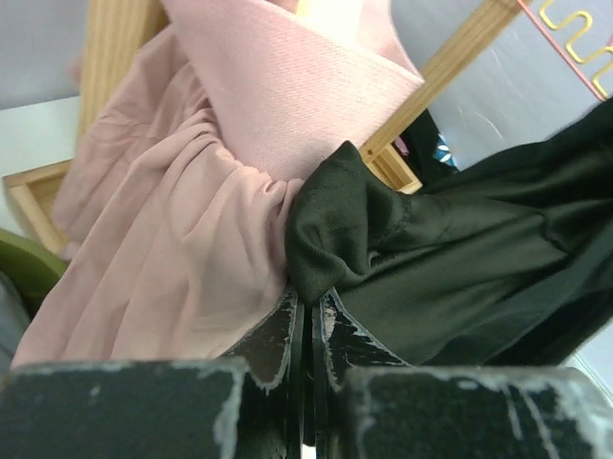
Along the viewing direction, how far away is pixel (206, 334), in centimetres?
approx. 13.8 centimetres
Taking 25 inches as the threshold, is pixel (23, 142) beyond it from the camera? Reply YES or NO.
NO
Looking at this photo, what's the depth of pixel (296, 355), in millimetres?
approx. 79 millimetres
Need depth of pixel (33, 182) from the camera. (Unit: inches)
approx. 17.3 inches
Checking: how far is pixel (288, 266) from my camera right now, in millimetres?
approx. 123 millimetres
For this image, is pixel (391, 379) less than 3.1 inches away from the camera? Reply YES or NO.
YES
